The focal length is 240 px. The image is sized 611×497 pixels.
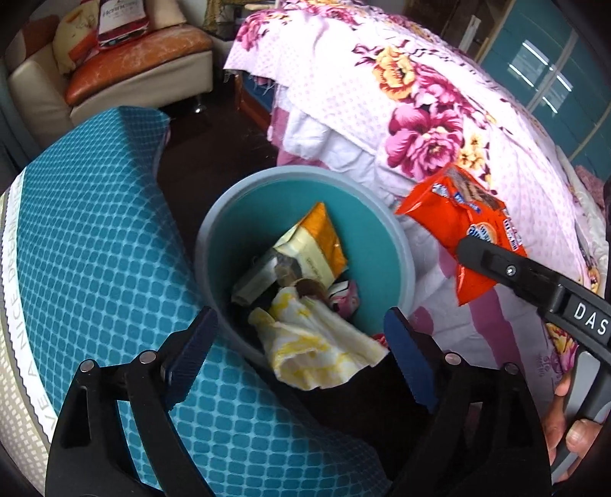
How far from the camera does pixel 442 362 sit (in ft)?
0.218

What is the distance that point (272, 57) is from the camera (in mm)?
379

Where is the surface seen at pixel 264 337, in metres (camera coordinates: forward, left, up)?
(0.206, 0.032, -0.083)

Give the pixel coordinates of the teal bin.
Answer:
[366, 245]

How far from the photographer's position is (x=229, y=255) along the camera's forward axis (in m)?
0.289

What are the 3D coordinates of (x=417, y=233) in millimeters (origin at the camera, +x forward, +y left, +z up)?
(353, -196, 25)

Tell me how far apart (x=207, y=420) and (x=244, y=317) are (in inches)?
8.34

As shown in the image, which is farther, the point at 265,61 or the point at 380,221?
the point at 265,61

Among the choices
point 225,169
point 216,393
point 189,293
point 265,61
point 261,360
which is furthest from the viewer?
point 225,169

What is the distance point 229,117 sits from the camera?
991 millimetres

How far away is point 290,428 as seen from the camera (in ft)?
0.389

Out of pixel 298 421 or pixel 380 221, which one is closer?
pixel 298 421

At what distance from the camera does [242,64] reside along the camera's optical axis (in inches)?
18.23

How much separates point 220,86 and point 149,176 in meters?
1.237

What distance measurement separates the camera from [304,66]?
321 mm

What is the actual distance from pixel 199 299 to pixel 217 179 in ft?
2.599

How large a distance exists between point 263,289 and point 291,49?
44.1cm

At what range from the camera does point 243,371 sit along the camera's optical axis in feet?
0.431
